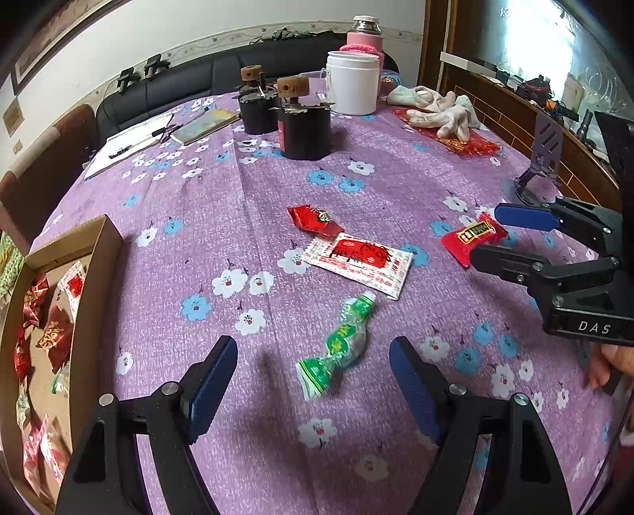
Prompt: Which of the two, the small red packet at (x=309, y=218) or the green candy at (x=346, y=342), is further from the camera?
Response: the small red packet

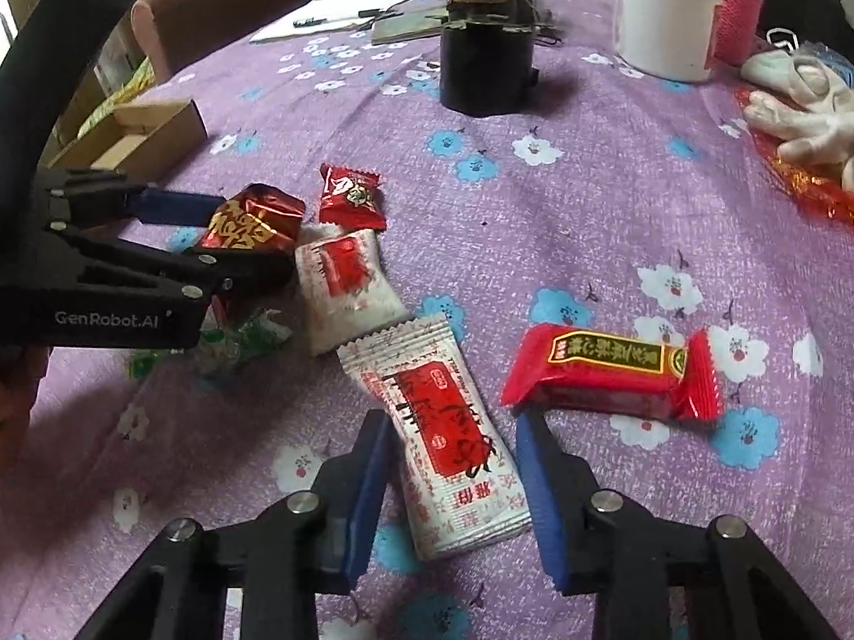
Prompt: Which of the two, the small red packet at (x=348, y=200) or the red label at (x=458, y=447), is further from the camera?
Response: the small red packet

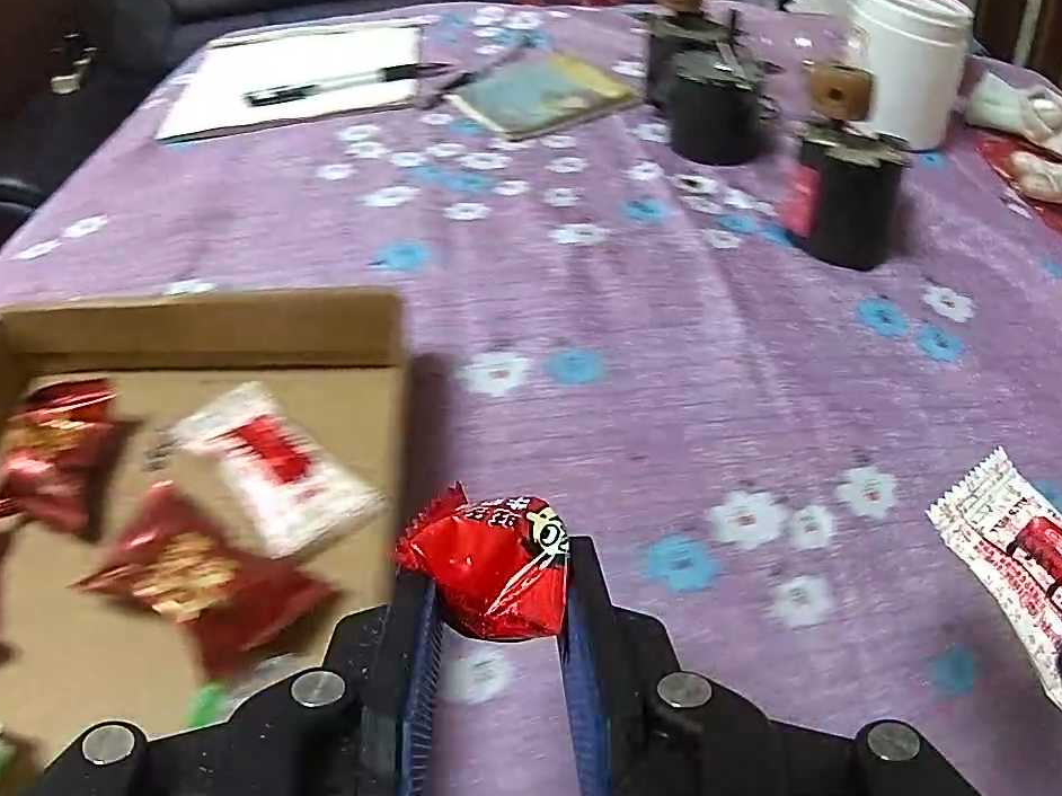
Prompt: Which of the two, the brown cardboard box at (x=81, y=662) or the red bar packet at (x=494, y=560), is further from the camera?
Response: the brown cardboard box

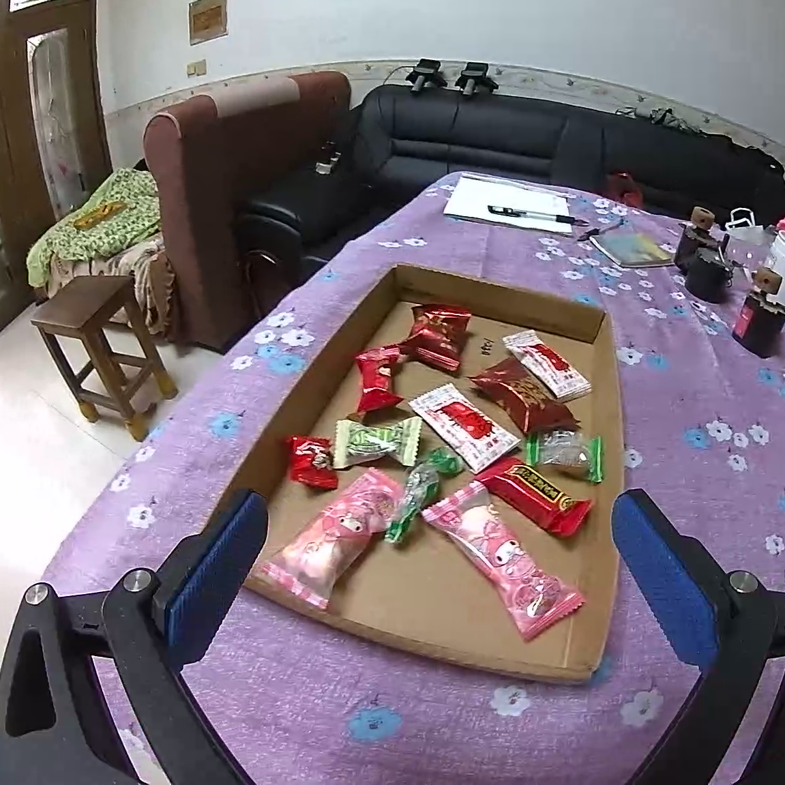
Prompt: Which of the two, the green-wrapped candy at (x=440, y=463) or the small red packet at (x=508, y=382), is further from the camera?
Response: the small red packet

